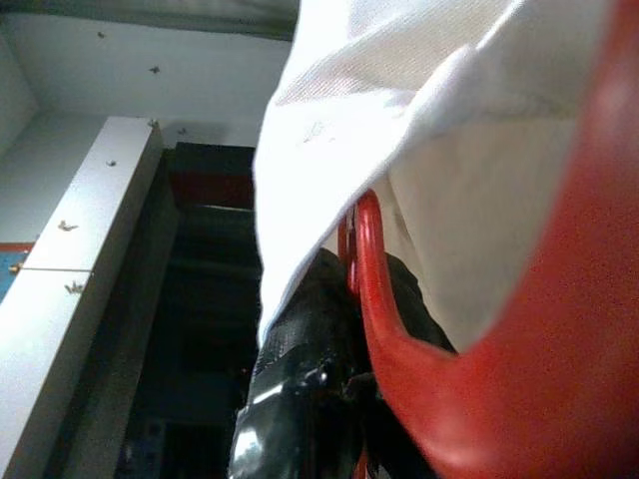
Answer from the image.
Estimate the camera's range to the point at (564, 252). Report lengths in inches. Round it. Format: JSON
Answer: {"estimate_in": 3}
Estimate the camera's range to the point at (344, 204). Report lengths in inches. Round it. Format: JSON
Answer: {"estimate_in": 3}
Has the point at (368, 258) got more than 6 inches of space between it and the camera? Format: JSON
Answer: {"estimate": false}
